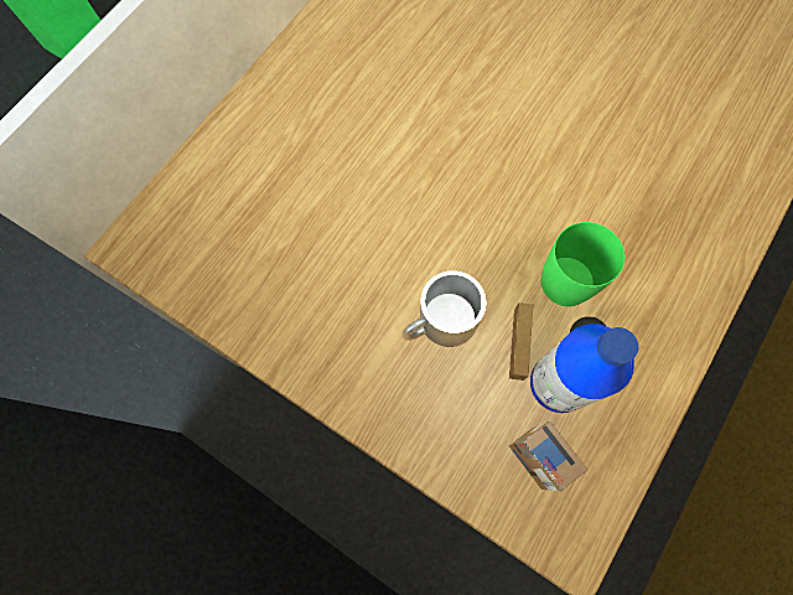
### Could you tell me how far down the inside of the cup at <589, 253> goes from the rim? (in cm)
8.6 cm

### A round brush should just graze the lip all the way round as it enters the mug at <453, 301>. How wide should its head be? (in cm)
6.1 cm

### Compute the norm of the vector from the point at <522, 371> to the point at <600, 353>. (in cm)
16.1 cm

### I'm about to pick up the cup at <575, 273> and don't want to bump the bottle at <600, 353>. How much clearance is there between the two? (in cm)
5.3 cm

